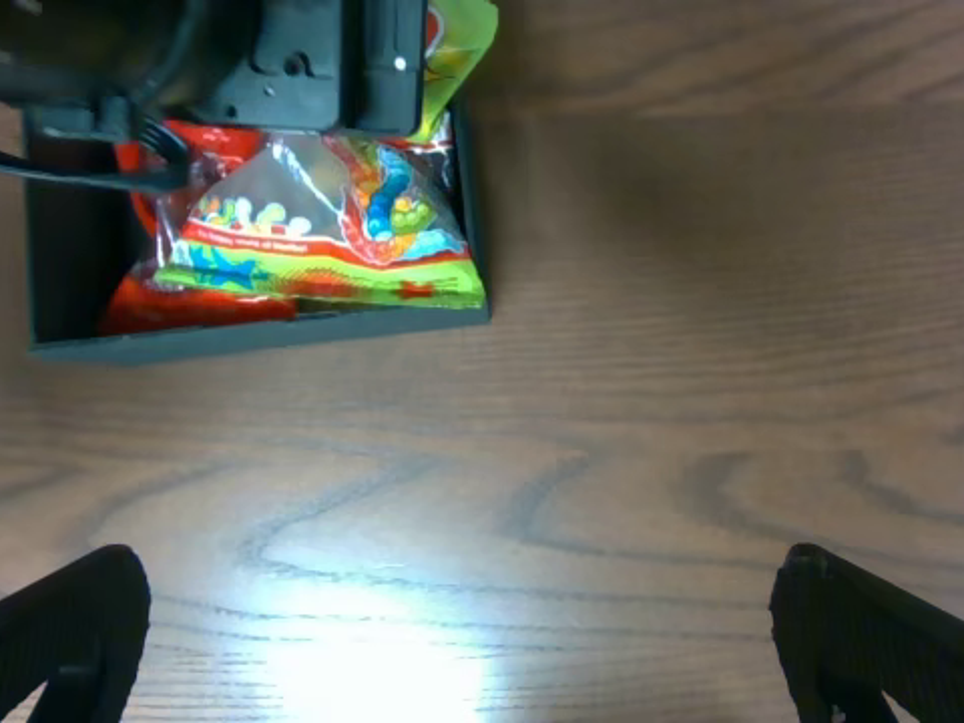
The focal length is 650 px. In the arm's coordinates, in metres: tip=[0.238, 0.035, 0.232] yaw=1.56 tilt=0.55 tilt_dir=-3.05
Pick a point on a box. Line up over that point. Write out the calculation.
Box: at (87, 237)
Going straight down, the gripper lands at: (485, 482)
Offset right in the image ≈ -0.195 m
Offset up in the image ≈ 0.120 m
Image right, in the arm's axes = (cos(yaw), sin(yaw)) = (cos(1.56), sin(1.56)) = (0.011, 1.000)
Image up, in the arm's axes = (-sin(yaw), cos(yaw)) = (-1.000, 0.011)
Move = offset right · image right + offset up · image up = -0.195 · (0.011, 1.000) + 0.120 · (-1.000, 0.011) = (-0.122, -0.194) m
New position = tip + move = (0.238, 0.035) + (-0.122, -0.194) = (0.116, -0.159) m
Length of the move = √((-0.122)² + (-0.194)²) = 0.229 m
Lined up already (within 0.02 m)? 0.229 ≥ 0.02, so no
